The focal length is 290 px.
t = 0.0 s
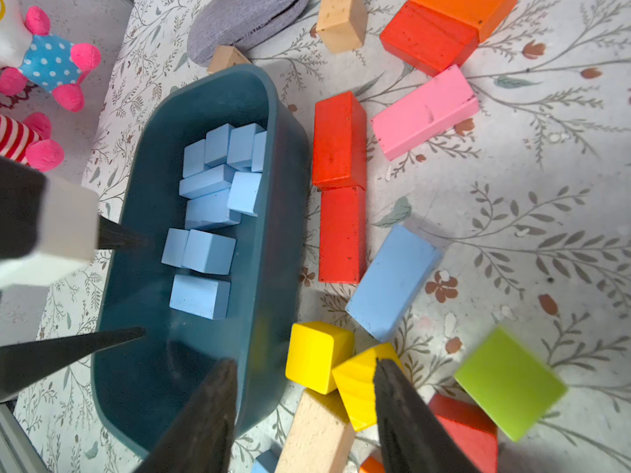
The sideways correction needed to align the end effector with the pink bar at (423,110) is seventy-three millimetres to the right.
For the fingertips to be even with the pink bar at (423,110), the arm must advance one hundred thirty millimetres.
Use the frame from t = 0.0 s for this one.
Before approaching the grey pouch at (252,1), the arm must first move fifty-two millimetres to the left and one hundred twenty-eight millimetres up.
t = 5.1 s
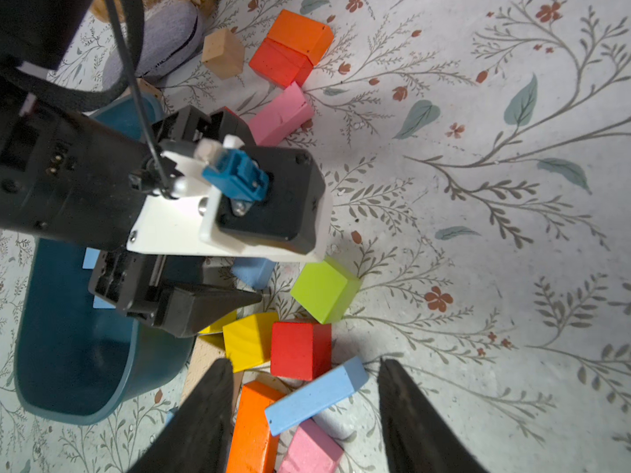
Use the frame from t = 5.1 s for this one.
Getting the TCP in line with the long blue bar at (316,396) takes five millimetres to the right and seventy-nine millimetres down.
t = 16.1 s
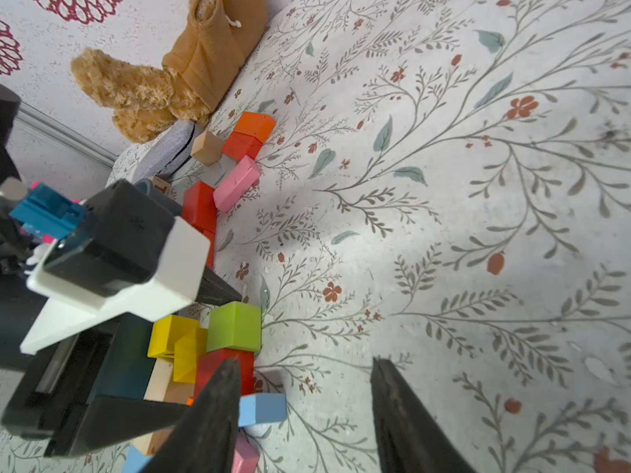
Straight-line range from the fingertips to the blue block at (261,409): one hundred sixteen millimetres.
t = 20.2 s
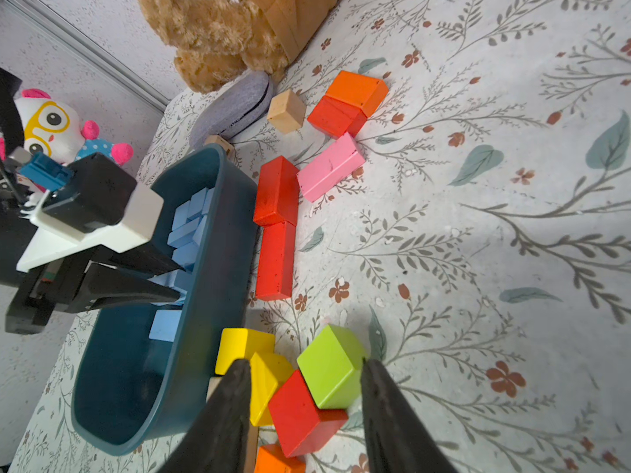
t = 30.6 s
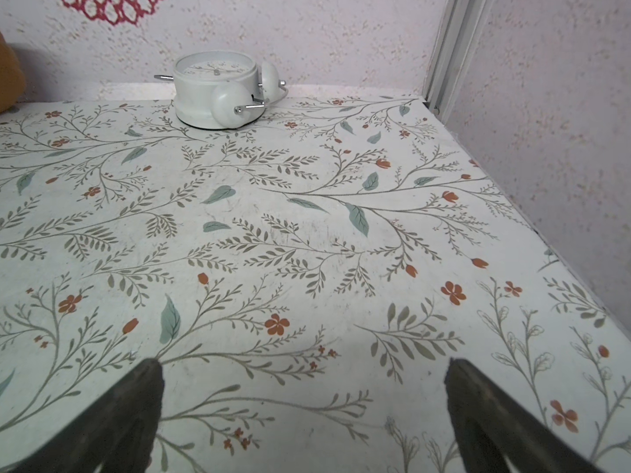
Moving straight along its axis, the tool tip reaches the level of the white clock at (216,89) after two hundred eighty millimetres.
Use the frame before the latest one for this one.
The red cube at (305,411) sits one hundred sixty-four millimetres from the camera.
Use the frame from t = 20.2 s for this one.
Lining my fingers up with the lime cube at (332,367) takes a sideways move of fourteen millimetres to the right.
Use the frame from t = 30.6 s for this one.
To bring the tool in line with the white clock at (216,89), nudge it left.
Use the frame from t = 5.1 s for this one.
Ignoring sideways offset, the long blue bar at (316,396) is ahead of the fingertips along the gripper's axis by forty-five millimetres.
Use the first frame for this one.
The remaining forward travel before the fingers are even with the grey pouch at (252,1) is two hundred sixty-three millimetres.
